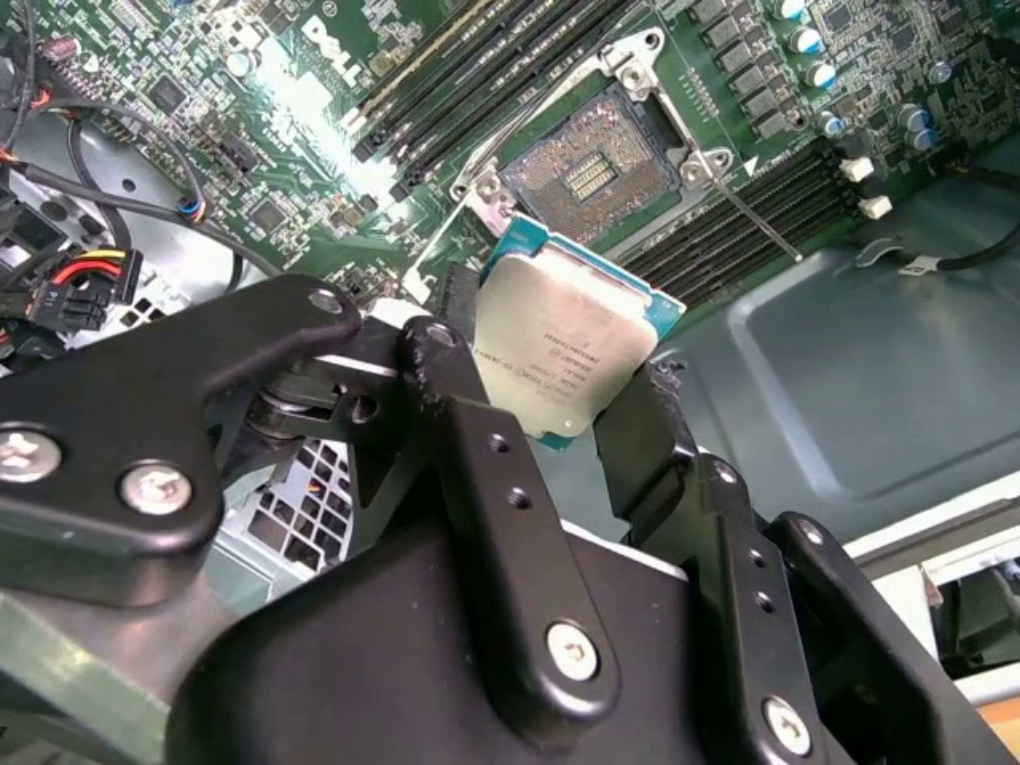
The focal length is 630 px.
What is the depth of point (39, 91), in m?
0.243
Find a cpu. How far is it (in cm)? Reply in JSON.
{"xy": [558, 343], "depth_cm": 14.6}
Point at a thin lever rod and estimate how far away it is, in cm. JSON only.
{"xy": [749, 206], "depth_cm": 27.0}
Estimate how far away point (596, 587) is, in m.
0.082
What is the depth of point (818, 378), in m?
0.241
